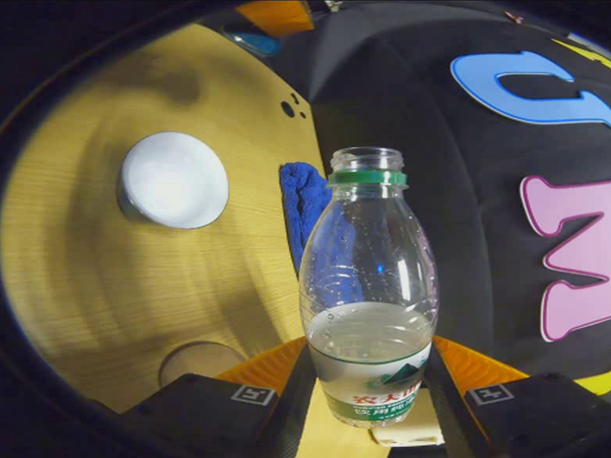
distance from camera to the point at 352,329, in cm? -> 9.5 centimetres.
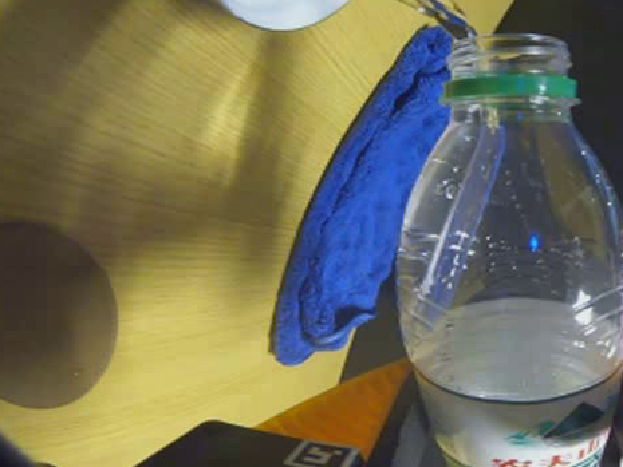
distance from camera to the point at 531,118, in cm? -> 9.0 centimetres.
